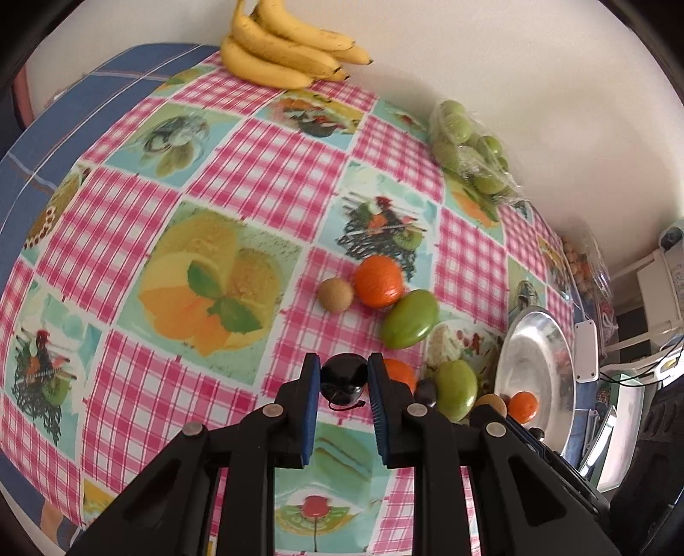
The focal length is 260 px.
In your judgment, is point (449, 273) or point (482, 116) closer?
point (449, 273)

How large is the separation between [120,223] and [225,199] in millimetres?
98

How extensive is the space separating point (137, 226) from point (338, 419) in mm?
219

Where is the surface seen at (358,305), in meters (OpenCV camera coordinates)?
(0.014, 0.009, 0.210)

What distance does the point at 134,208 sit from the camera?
164 millimetres

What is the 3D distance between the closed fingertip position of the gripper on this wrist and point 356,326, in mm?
75

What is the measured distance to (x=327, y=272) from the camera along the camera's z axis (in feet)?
0.687

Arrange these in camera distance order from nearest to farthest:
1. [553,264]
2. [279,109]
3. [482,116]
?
[279,109] < [482,116] < [553,264]

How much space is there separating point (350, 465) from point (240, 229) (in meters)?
0.200

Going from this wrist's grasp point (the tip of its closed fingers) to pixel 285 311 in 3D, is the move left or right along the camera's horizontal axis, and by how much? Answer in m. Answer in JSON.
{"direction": "left", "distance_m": 0.040}

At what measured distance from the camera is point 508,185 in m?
0.305

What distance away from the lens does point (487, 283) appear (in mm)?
277

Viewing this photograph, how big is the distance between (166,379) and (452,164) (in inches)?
15.32

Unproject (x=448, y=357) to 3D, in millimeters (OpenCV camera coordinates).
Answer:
(100, 59, 226)

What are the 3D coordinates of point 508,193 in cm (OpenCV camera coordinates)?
(24.9, -14.9, 31.3)

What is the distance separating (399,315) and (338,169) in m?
0.162

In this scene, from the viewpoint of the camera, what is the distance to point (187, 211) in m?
0.181

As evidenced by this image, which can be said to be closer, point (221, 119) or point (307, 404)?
point (307, 404)

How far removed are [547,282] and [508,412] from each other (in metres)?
0.253

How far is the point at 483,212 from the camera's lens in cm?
31.8

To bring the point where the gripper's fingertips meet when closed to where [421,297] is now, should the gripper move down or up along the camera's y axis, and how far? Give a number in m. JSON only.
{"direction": "up", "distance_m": 0.032}

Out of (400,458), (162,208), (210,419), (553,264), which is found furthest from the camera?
(553,264)

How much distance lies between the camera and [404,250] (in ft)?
0.803

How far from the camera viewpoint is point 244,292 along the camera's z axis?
181 mm

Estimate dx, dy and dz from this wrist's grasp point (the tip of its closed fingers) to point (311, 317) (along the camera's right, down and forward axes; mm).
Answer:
(-22, -17, 63)

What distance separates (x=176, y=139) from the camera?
194 mm

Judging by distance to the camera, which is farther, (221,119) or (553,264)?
(553,264)
